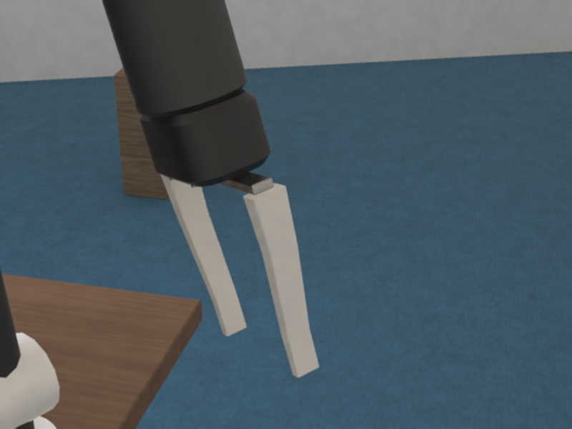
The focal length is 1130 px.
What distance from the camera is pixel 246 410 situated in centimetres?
229.7

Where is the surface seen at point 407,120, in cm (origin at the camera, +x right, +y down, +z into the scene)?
(39.6, -30.5, 365.8)

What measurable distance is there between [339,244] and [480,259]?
362mm

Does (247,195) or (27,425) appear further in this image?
(27,425)

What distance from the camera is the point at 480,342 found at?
2.510 meters

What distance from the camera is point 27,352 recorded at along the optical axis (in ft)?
3.331

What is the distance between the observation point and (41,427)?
3.507 feet

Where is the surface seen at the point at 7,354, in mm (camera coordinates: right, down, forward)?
(-245, 123, 990)

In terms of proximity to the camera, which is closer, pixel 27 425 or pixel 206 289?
pixel 27 425

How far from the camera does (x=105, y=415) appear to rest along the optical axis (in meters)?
1.142

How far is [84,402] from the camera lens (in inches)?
45.72

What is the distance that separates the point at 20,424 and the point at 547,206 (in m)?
2.306

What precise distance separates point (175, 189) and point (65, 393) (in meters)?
0.504

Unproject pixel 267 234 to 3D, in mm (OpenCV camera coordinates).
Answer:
(-11, 11, 633)

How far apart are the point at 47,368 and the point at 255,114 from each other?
1.502 ft

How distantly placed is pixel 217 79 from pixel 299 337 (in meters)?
0.160

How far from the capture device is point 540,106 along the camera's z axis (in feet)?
12.303

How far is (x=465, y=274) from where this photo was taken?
2777 mm

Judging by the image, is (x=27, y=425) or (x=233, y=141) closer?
(x=233, y=141)

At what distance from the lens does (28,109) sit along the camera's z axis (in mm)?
3778

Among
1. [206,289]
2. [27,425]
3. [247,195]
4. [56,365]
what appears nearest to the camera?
[247,195]

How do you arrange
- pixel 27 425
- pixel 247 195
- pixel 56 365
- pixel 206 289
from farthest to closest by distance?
pixel 206 289 > pixel 56 365 > pixel 27 425 > pixel 247 195

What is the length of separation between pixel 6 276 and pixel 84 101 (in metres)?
2.510
